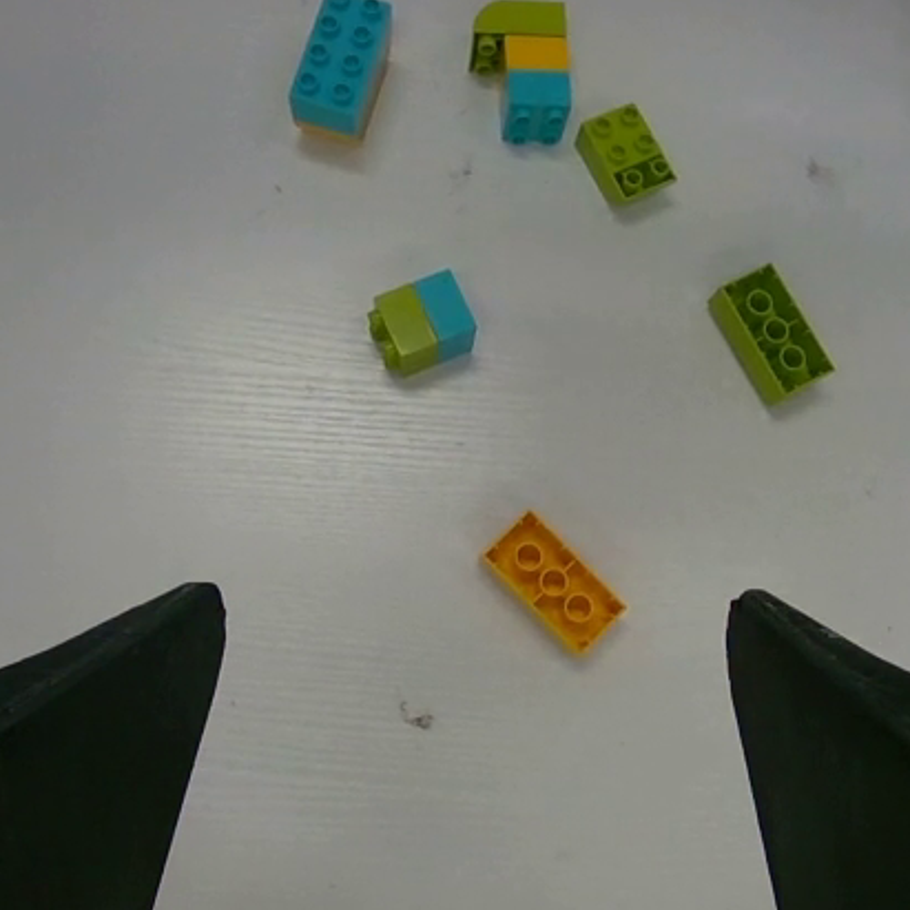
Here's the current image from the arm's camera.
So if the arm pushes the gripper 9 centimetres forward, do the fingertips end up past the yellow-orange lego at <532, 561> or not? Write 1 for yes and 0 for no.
0
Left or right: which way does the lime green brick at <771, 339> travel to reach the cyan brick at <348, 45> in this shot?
Left.
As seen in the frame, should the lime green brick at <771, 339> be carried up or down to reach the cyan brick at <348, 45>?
Up.
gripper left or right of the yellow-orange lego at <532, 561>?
Left.
